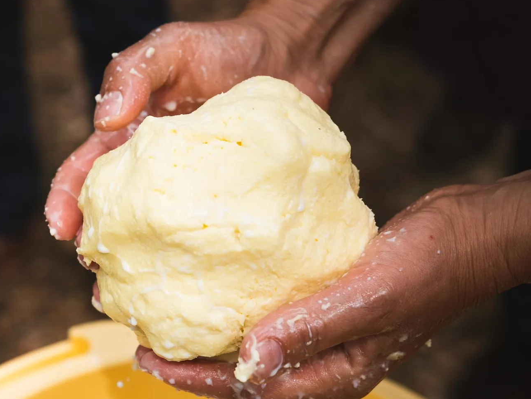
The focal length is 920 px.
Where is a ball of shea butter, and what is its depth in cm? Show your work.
Position in the image: (223, 217)
Endpoints: (101, 298), (344, 136)
Size in the image = √((344 − 101)² + (298 − 136)²) = 292 px
Physical size ≈ 14.0 cm
Distance = focal length × physical size / size in the image = 920 × 14.0 / 292 = 44.1 cm
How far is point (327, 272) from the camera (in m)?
0.444
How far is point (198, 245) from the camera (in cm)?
42.8
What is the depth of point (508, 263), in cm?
43.8
